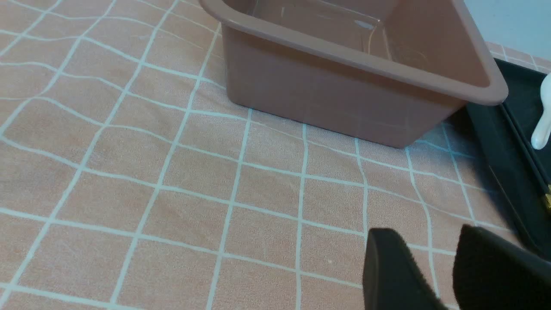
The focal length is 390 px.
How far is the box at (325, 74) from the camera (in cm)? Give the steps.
Real size ≈ 21.4 cm
Endpoints: (226, 74), (501, 74)
Size in pixels = 501 - 226 = 275 px
Depth = focal length * real size / size in pixels = 390 * 21.4 / 275 = 30.3 cm
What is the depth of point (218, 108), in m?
0.324
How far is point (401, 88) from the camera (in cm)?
27.6
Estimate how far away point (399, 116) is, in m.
0.306
